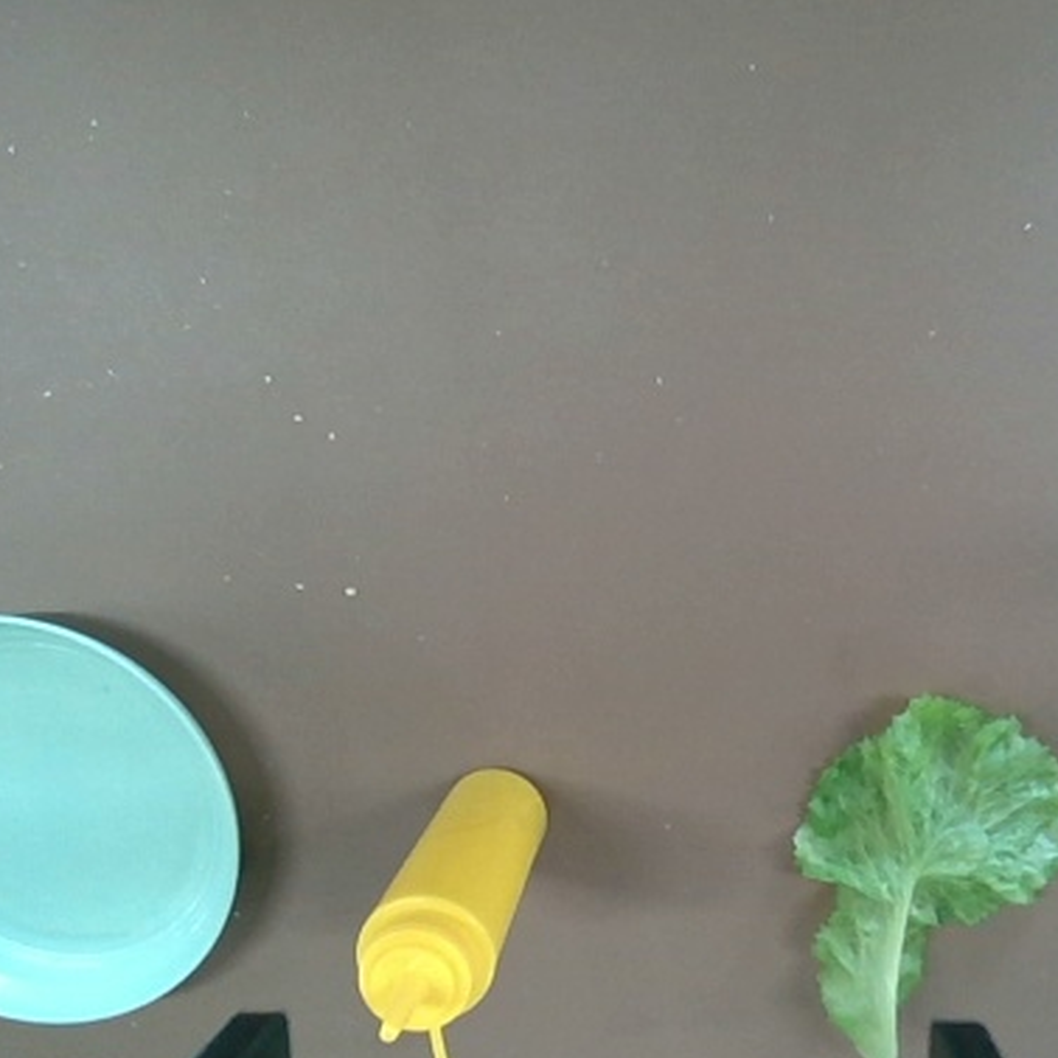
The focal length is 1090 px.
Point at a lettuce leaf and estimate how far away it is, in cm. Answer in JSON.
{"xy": [938, 826], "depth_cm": 47.9}
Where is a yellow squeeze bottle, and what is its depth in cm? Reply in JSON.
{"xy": [433, 938], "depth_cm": 35.5}
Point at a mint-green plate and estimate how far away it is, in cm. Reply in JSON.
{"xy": [21, 812], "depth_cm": 50.6}
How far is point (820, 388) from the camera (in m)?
0.450
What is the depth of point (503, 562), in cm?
47.2
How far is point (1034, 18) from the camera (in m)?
0.413
